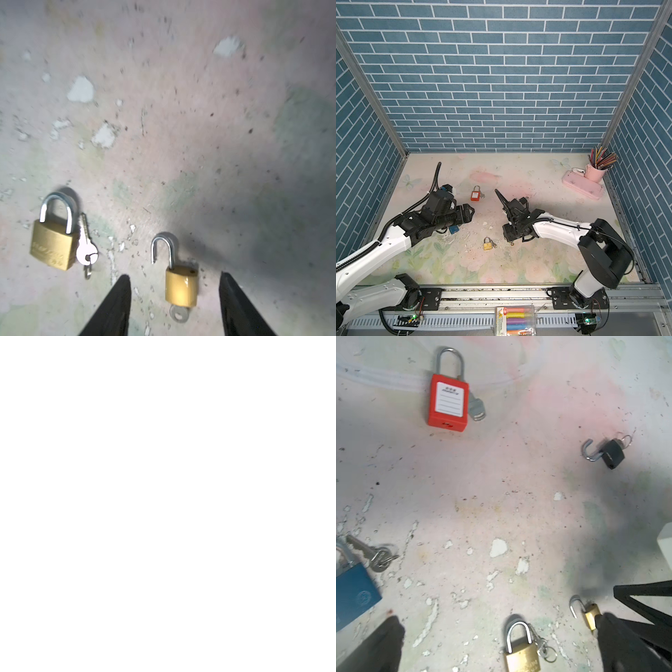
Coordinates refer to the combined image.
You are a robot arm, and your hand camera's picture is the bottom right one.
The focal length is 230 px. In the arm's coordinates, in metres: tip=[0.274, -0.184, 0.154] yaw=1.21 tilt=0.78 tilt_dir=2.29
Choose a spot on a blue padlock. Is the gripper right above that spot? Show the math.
Blue padlock: at (346, 596)
Where the gripper would land: (430, 578)
Gap right in the picture ~ -0.066 m
Gap up in the picture ~ -0.007 m
Picture right, in the arm's axes = (cos(yaw), sin(yaw)) = (cos(1.21), sin(1.21)) = (0.353, 0.936)
Picture up, in the arm's axes = (-sin(yaw), cos(yaw)) = (-0.936, 0.353)
Move = gap right * picture right + gap up * picture up = -0.066 * (0.353, 0.936) + (-0.007) * (-0.936, 0.353) = (-0.017, -0.064) m
Target = tip + move = (0.274, -0.184) + (-0.017, -0.064) = (0.257, -0.248) m
Length of the move = sqrt((-0.017)**2 + (-0.064)**2) = 0.066 m
Lined up (within 0.02 m)? 0.066 >= 0.02, so no
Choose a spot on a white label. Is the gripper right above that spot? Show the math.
White label: at (449, 397)
Where the gripper would land: (430, 578)
Gap right in the picture ~ 0.006 m
Gap up in the picture ~ 0.167 m
Picture right, in the arm's axes = (cos(yaw), sin(yaw)) = (cos(1.21), sin(1.21)) = (0.353, 0.936)
Picture up, in the arm's axes = (-sin(yaw), cos(yaw)) = (-0.936, 0.353)
Move = gap right * picture right + gap up * picture up = 0.006 * (0.353, 0.936) + 0.167 * (-0.936, 0.353) = (-0.154, 0.065) m
Target = tip + move = (0.274, -0.184) + (-0.154, 0.065) = (0.120, -0.119) m
Length of the move = sqrt((-0.154)**2 + 0.065**2) = 0.167 m
Lined up (within 0.02 m)? 0.167 >= 0.02, so no
